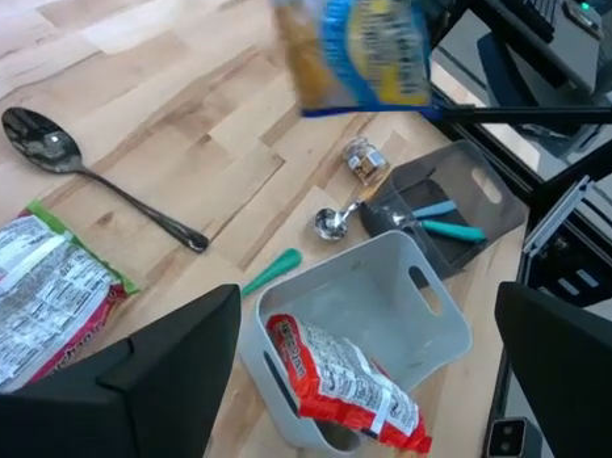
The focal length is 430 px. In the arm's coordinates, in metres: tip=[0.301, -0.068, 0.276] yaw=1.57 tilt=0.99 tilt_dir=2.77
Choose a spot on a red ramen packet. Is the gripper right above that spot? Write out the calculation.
Red ramen packet: at (7, 314)
Where the gripper would land: (165, 423)
Error right in the image ≈ -0.119 m
Error up in the image ≈ 0.057 m
Image right, in the arm's axes = (cos(yaw), sin(yaw)) = (cos(1.57), sin(1.57)) = (0.001, 1.000)
Image up, in the arm's axes = (-sin(yaw), cos(yaw)) = (-1.000, 0.001)
Move = error right * image right + error up * image up = -0.119 * (0.001, 1.000) + 0.057 * (-1.000, 0.001) = (-0.057, -0.119) m
Target = tip + move = (0.301, -0.068) + (-0.057, -0.119) = (0.244, -0.187) m
Length of the move = sqrt((-0.057)^2 + (-0.119)^2) = 0.132 m
Lined up (within 0.02 m)? 0.132 >= 0.02, so no
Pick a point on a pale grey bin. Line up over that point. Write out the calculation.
Pale grey bin: at (355, 294)
Where the gripper would land: (165, 423)
Error right in the image ≈ 0.173 m
Error up in the image ≈ 0.138 m
Image right, in the arm's axes = (cos(yaw), sin(yaw)) = (cos(1.57), sin(1.57)) = (0.001, 1.000)
Image up, in the arm's axes = (-sin(yaw), cos(yaw)) = (-1.000, 0.001)
Move = error right * image right + error up * image up = 0.173 * (0.001, 1.000) + 0.138 * (-1.000, 0.001) = (-0.138, 0.173) m
Target = tip + move = (0.301, -0.068) + (-0.138, 0.173) = (0.163, 0.105) m
Length of the move = sqrt((-0.138)^2 + 0.173^2) = 0.221 m
Lined up to begin with (within 0.02 m)? 0.221 >= 0.02, so no
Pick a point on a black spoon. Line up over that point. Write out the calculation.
Black spoon: at (47, 147)
Where the gripper would land: (165, 423)
Error right in the image ≈ -0.141 m
Error up in the image ≈ 0.207 m
Image right, in the arm's axes = (cos(yaw), sin(yaw)) = (cos(1.57), sin(1.57)) = (0.001, 1.000)
Image up, in the arm's axes = (-sin(yaw), cos(yaw)) = (-1.000, 0.001)
Move = error right * image right + error up * image up = -0.141 * (0.001, 1.000) + 0.207 * (-1.000, 0.001) = (-0.207, -0.141) m
Target = tip + move = (0.301, -0.068) + (-0.207, -0.141) = (0.094, -0.209) m
Length of the move = sqrt((-0.207)^2 + (-0.141)^2) = 0.250 m
Lined up to begin with (within 0.02 m)? 0.250 >= 0.02, so no
